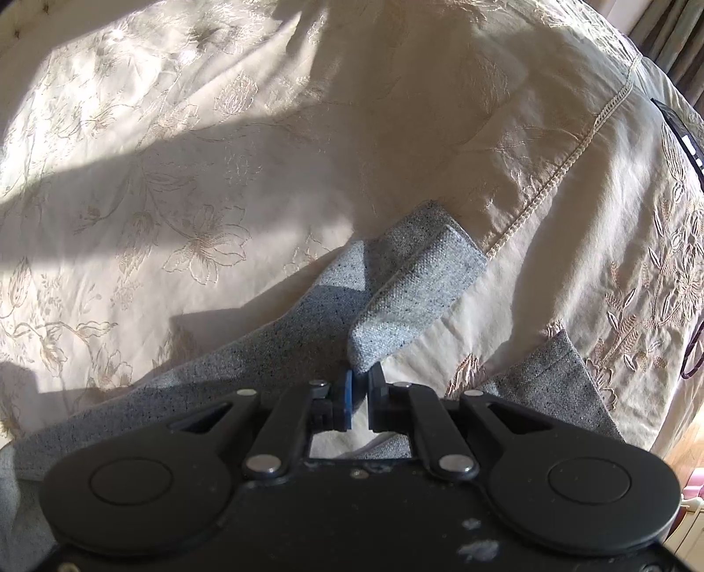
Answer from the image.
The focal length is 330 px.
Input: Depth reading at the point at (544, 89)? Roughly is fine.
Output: 184 millimeters
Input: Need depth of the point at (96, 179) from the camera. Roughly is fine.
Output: 243 millimeters
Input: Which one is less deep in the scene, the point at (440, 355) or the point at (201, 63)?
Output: The point at (440, 355)
